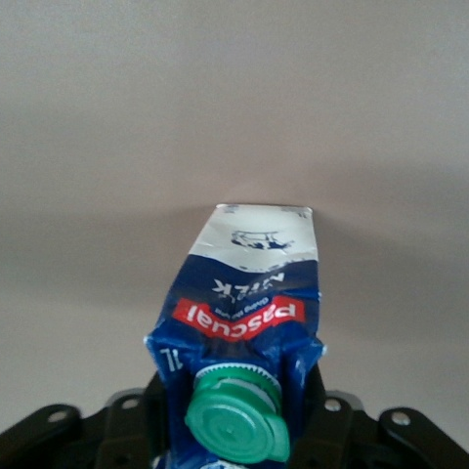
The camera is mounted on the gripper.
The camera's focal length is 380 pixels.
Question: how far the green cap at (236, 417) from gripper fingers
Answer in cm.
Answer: That's about 4.6cm.

